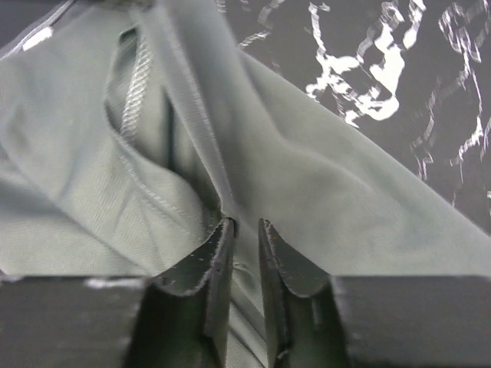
Input: How far is the fabric at (116, 185) from where the fingertips are in metres?
Output: 0.078m
